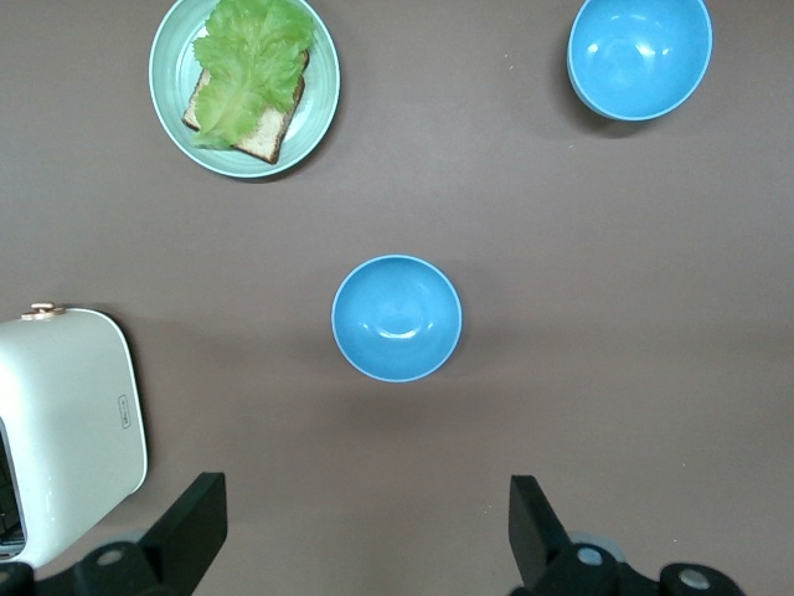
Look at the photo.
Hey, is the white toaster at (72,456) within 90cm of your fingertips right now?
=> yes
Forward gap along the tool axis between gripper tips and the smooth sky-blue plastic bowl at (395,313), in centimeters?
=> 37.7
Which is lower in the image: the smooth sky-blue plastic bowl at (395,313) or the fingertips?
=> the fingertips
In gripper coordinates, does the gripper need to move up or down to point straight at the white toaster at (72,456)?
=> down
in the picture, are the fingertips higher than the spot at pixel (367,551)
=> yes
